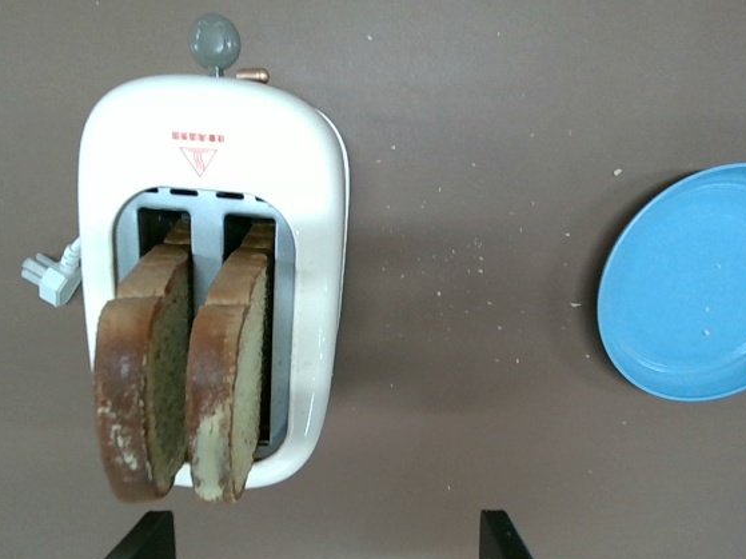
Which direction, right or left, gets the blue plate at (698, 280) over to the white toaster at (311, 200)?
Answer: left
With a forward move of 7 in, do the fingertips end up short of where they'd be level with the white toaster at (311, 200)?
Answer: No.
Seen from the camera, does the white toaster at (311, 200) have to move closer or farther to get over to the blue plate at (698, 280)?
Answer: farther
